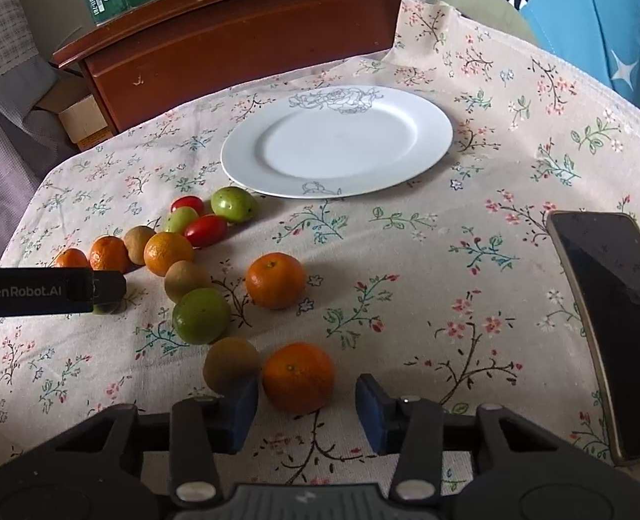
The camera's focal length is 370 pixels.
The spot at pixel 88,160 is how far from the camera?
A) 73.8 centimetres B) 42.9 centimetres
B
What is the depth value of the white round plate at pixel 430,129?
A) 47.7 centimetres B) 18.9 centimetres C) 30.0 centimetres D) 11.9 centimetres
C
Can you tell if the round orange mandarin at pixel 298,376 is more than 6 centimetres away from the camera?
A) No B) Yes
B
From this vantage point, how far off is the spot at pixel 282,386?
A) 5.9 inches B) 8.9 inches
A
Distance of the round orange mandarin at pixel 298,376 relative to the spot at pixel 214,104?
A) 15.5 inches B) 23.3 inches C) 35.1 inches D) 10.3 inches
A
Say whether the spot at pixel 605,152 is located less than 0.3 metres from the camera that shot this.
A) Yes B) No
A
